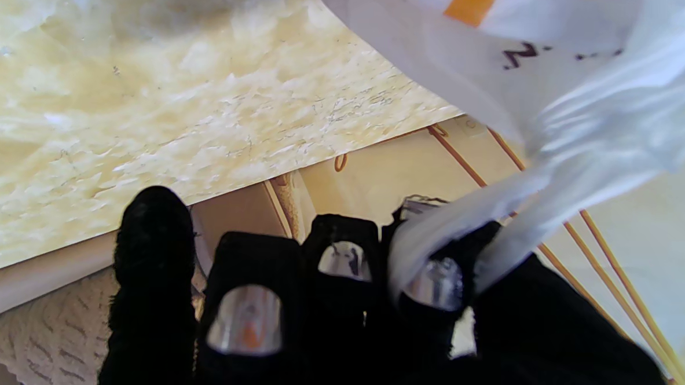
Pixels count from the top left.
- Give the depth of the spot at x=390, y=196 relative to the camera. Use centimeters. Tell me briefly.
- 41.2 cm or so.
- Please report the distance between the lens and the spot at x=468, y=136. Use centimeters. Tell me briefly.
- Maybe 50.2 cm.
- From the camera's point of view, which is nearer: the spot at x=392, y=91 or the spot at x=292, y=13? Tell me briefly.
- the spot at x=292, y=13
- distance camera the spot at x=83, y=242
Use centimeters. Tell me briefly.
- Somewhere near 32.3 cm.
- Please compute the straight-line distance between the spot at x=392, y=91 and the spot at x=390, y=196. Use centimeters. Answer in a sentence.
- They're about 13.8 cm apart.
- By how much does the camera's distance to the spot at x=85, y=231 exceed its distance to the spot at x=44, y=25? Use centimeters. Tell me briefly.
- 17.7 cm.
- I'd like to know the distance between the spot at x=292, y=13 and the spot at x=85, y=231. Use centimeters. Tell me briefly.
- Just about 30.5 cm.
